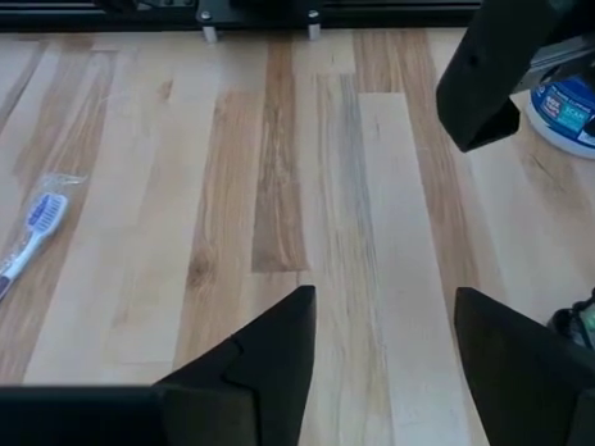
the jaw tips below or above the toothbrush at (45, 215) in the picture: Below.
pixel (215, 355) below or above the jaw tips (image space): Below.
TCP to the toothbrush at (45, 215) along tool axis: 17.9 centimetres.
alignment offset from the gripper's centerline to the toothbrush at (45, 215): Left 22.4 centimetres and down 3.6 centimetres.
